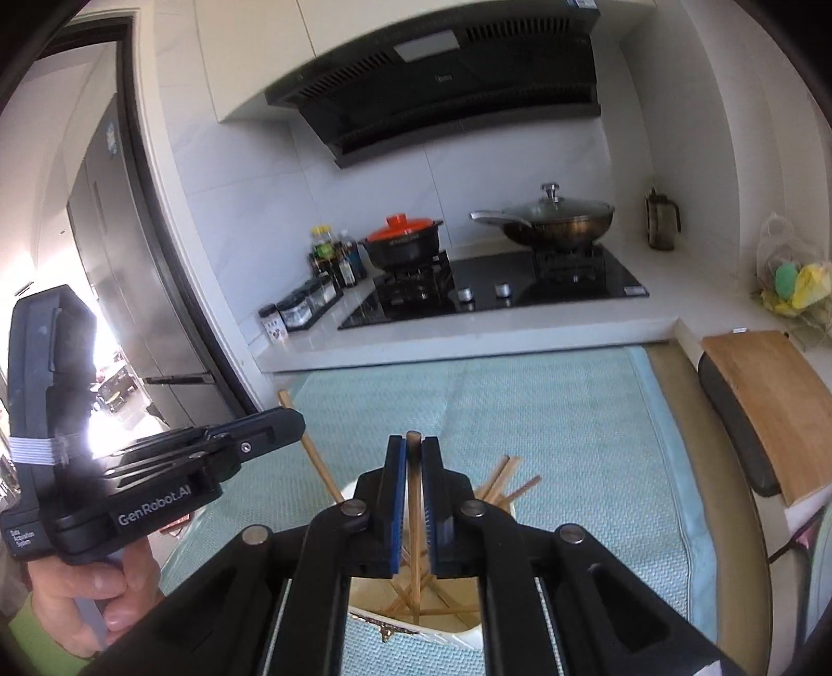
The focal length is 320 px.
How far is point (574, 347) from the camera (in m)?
0.535
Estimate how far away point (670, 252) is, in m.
0.672
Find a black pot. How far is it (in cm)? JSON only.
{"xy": [417, 247], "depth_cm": 79.0}
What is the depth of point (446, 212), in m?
1.001
